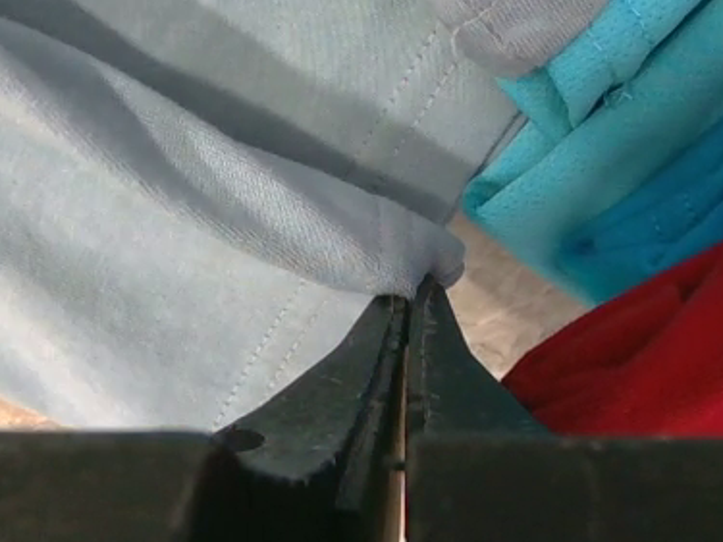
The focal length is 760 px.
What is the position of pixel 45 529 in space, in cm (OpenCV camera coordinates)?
(-1.3, 1.1, 3.4)

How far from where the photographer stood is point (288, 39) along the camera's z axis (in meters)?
0.139

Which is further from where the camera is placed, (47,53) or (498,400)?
(47,53)

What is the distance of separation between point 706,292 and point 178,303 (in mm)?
105

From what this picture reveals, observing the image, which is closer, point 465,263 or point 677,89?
point 677,89

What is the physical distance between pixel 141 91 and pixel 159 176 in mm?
16

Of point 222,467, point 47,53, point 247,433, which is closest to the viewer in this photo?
point 222,467

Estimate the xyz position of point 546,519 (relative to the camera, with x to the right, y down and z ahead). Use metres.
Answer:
(0.008, 0.010, 0.032)

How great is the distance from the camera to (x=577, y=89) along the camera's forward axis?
122 mm

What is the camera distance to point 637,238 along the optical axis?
14.3 cm

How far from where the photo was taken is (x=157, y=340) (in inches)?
6.54

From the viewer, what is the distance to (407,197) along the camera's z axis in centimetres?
15.7

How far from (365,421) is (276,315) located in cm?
8.7

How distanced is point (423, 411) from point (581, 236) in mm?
79

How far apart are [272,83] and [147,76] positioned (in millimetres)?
23

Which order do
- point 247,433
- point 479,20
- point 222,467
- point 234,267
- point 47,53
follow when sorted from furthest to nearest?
point 234,267
point 47,53
point 479,20
point 247,433
point 222,467

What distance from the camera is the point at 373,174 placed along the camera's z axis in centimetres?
15.3

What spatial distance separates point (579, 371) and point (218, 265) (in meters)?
0.078

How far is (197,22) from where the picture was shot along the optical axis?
0.138 m

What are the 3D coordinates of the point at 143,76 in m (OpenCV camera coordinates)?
(-0.041, -0.037, 0.144)

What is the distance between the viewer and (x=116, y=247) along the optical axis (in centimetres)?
15.9

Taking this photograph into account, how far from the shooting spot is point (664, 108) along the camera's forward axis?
5.07 inches
